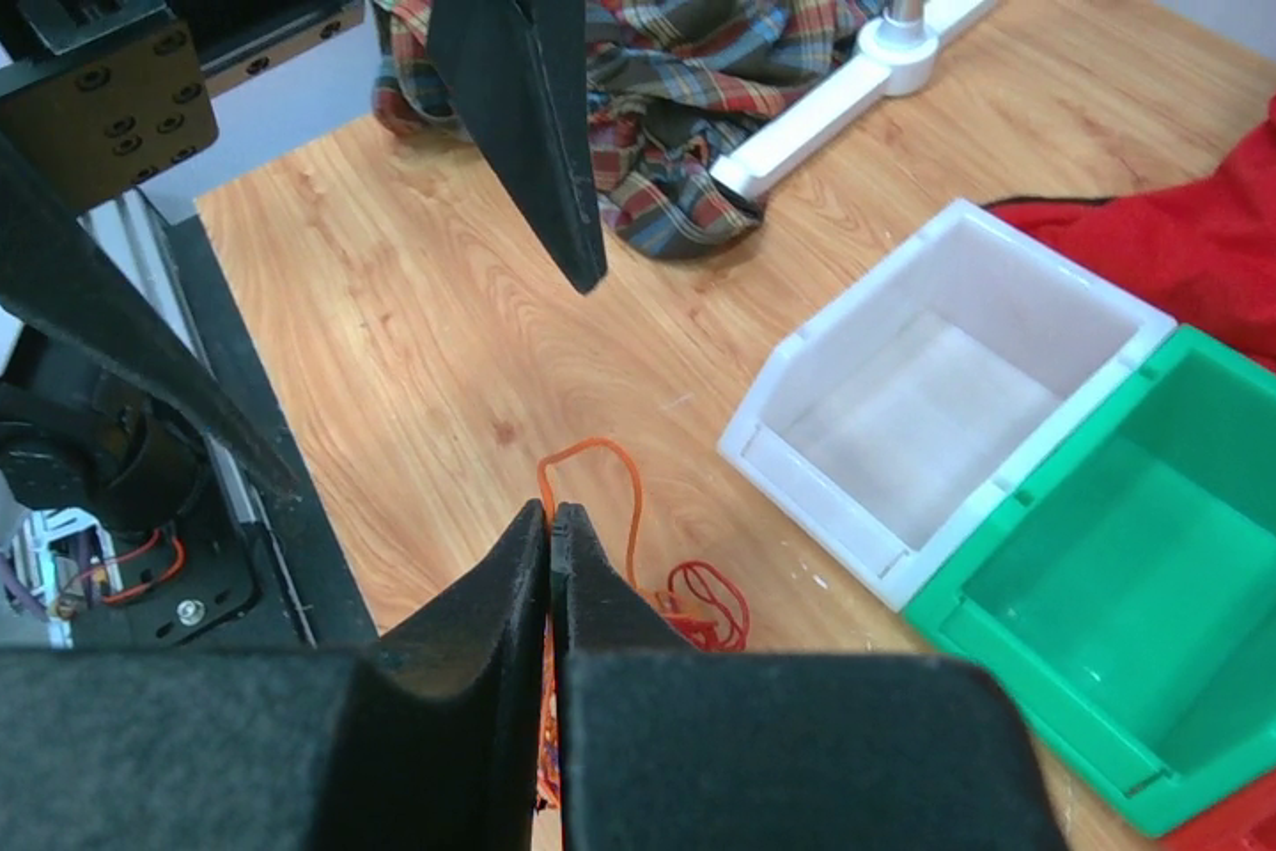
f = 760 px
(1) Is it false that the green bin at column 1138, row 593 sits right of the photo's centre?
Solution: no
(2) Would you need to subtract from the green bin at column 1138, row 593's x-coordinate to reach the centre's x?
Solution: yes
